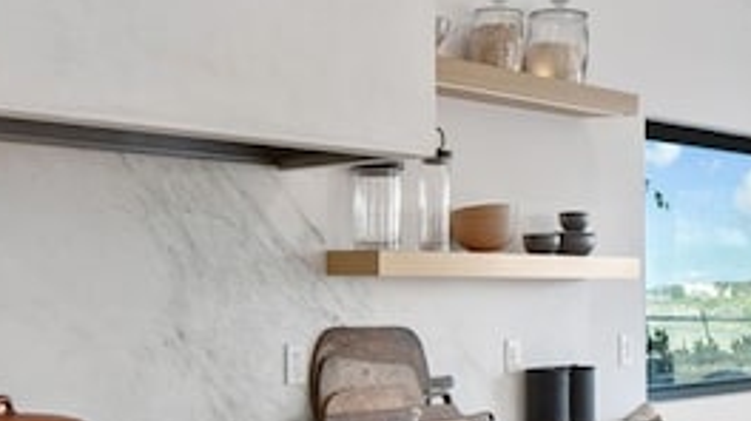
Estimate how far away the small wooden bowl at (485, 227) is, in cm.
396.3
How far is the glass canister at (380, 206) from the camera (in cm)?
376.2
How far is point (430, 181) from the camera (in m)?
3.869
